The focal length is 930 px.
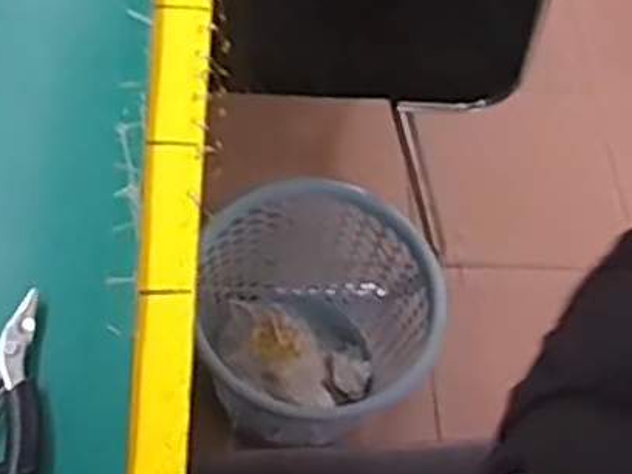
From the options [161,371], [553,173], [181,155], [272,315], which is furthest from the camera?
[553,173]

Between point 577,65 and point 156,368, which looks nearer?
point 156,368

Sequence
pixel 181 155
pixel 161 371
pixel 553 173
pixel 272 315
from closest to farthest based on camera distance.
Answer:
pixel 161 371, pixel 181 155, pixel 272 315, pixel 553 173

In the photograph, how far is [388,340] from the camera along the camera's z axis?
1198 mm

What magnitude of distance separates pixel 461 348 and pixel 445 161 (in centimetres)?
27.1

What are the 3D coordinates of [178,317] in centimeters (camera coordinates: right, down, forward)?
(-5.7, 3.3, 38.3)

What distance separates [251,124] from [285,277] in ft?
0.907

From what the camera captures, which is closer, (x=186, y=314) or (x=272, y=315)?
(x=186, y=314)

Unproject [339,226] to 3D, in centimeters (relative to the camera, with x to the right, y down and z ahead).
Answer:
(2.8, -1.4, 117.4)

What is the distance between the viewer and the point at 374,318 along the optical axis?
120.1cm

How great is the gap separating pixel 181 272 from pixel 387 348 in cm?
82.5

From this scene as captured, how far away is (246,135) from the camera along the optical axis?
135.7cm

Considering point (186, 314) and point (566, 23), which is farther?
point (566, 23)

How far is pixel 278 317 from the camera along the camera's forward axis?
1.156m

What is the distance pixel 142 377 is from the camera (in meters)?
0.369

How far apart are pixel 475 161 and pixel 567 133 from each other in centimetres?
17.1

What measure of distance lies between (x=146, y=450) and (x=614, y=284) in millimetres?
183

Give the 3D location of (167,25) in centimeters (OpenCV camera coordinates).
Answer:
(-7.5, -10.6, 46.1)

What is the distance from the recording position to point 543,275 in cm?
135.2

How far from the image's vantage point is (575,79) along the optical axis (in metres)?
1.474

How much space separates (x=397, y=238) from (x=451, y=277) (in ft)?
0.953

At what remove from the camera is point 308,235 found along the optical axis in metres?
1.182

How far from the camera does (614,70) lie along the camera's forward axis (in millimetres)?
1489
